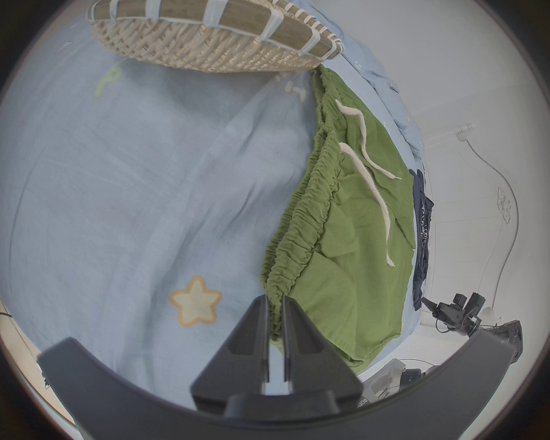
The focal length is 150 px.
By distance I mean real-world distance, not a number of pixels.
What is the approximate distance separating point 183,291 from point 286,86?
0.753ft

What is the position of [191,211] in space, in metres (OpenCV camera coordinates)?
(-0.054, -0.006, 0.090)

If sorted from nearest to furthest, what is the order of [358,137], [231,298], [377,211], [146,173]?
[146,173] → [231,298] → [377,211] → [358,137]

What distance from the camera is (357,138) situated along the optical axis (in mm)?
167

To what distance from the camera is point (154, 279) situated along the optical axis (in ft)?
0.237

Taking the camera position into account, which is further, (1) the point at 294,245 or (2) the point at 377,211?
(2) the point at 377,211

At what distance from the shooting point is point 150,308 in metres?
0.067

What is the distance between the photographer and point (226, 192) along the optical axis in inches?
4.09

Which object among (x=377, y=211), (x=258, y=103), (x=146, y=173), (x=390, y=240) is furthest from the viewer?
(x=390, y=240)

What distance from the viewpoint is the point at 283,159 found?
13.3 centimetres

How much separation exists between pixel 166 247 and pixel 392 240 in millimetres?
343

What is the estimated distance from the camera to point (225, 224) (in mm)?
102

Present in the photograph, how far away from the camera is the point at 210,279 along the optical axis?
0.093 m

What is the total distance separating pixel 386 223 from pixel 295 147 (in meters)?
0.136

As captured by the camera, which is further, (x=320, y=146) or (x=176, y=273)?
(x=320, y=146)

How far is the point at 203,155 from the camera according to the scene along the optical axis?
3.78 inches

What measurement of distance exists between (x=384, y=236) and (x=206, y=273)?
7.14 inches

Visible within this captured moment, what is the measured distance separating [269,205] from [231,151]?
0.053 metres

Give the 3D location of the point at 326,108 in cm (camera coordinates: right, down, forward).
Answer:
(5.4, -11.5, 12.7)

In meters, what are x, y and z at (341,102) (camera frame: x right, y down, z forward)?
(0.078, -0.138, 0.137)

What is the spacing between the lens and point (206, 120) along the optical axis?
0.320 ft

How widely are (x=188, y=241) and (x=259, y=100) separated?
142mm

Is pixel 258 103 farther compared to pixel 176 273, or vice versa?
pixel 258 103
